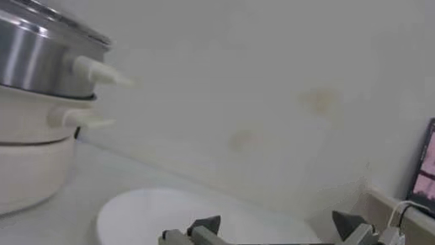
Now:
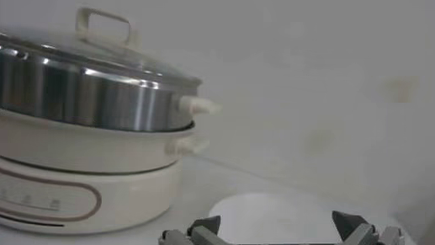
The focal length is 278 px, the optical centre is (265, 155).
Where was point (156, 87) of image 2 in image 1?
[43, 34]
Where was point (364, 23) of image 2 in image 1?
[294, 32]
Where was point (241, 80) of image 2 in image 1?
[162, 66]
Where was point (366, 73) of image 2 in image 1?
[292, 80]
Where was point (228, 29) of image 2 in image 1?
[153, 8]
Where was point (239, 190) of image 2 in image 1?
[148, 186]
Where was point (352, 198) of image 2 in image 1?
[269, 202]
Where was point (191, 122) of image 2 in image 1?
[91, 95]
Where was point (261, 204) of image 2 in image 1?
[172, 200]
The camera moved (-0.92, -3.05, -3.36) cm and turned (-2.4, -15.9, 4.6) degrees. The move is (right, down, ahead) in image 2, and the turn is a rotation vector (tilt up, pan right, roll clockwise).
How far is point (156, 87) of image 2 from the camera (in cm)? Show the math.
Same point in image 1: (43, 34)
Lens distortion: small
With the camera's turn undone = (43, 34) rotated by (2.4, 15.9, -4.6) degrees = (139, 53)
Parallax in y = 53 - 87 = -34 px
Pixels from centre = 53 - 155 = -102 px
Depth = (focal length * move down - pixels from centre * move ahead) / parallax = (278 * (-3.05) - (-102) * (-3.36)) / (-34) = (-847.9 - 342.72) / (-34) = -1190.62 / (-34) = 35.0 cm
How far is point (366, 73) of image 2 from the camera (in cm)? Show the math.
Same point in image 1: (292, 80)
Lens distortion: small
With the camera's turn undone = (292, 80) rotated by (2.4, 15.9, -4.6) degrees = (368, 56)
Parallax in y = 56 - 73 = -17 px
Pixels from centre = 56 - 155 = -99 px
Depth = (focal length * move down - pixels from centre * move ahead) / parallax = (278 * (-3.05) - (-99) * (-3.36)) / (-17) = (-847.9 - 332.64) / (-17) = -1180.54 / (-17) = 69.4 cm
